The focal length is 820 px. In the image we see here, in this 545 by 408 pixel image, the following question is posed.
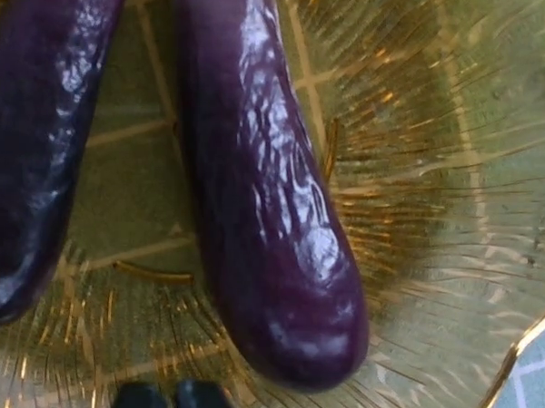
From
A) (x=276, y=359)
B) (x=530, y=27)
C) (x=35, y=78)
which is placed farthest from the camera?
(x=530, y=27)

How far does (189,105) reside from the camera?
240 millimetres

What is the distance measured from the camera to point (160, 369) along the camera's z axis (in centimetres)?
27.5

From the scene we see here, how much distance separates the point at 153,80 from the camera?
0.867ft

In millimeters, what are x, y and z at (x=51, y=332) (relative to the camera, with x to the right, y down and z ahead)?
(-73, 43, 264)

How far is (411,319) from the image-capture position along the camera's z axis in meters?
0.289

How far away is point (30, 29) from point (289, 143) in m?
0.080

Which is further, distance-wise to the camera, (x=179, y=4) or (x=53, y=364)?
(x=53, y=364)

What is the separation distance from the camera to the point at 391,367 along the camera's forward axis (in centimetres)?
28.5

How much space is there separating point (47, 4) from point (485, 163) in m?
0.150

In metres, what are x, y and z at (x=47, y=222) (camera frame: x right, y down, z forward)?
(-0.063, 0.005, 0.226)

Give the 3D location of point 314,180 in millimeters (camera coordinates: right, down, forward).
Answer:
(12, -7, 244)

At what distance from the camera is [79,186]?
10.34 inches

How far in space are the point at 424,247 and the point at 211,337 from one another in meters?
0.079

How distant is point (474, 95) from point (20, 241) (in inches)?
6.07

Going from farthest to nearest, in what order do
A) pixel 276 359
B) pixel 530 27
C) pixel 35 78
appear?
1. pixel 530 27
2. pixel 276 359
3. pixel 35 78

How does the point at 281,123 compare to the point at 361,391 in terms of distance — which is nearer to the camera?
the point at 281,123

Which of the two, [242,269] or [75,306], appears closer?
[242,269]

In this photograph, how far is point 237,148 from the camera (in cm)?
23.4

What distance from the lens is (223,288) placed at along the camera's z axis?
24.4cm

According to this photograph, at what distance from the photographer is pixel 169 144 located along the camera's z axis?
26.7cm

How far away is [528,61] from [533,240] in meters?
0.057

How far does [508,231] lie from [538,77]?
0.162ft
